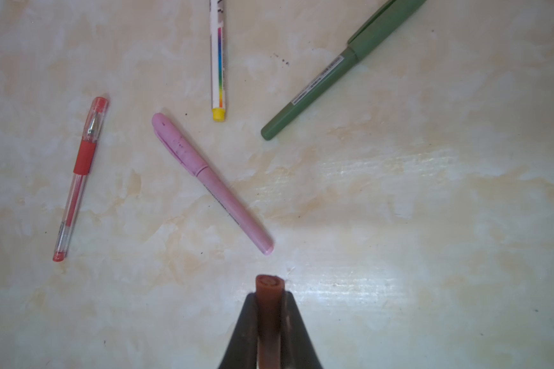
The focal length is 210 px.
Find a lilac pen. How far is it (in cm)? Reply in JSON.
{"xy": [168, 133], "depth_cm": 17.0}
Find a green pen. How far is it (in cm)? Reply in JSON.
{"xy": [359, 43], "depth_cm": 14.3}
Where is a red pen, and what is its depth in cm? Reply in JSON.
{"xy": [93, 124], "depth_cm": 19.1}
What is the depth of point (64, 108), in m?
0.203
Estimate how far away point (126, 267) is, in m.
0.198
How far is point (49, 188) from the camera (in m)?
0.210
